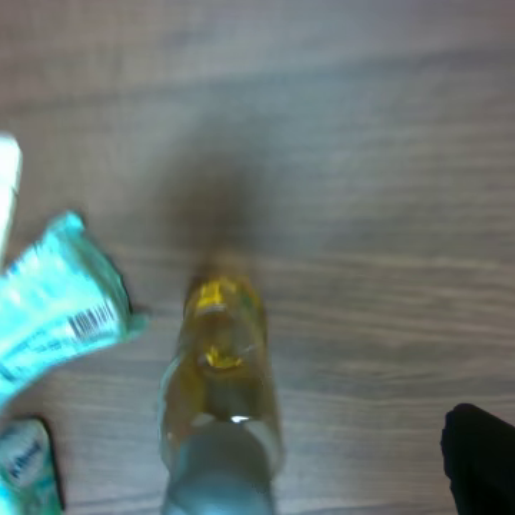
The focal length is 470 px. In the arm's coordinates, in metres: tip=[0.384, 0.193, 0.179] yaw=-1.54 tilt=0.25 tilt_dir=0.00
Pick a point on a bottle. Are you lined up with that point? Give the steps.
Bottle: at (222, 386)
Spot straight below the gripper: (221, 259)
Error right in the picture ≈ 0.000 m
Error up in the picture ≈ -0.021 m
Picture right, in the arm's axes = (cos(yaw), sin(yaw)) = (cos(-1.54), sin(-1.54)) = (0.031, -1.000)
Picture up, in the arm's axes = (-sin(yaw), cos(yaw)) = (1.000, 0.031)
Move = error right * picture right + error up * picture up = 0.000 * (0.031, -1.000) + (-0.021) * (1.000, 0.031) = (-0.021, -0.001) m
New position = tip + move = (0.384, 0.193) + (-0.021, -0.001) = (0.363, 0.192) m
Length of the move = sqrt((-0.021)^2 + (-0.001)^2) = 0.021 m
Lined up (within 0.02 m)? 0.021 >= 0.02, so no
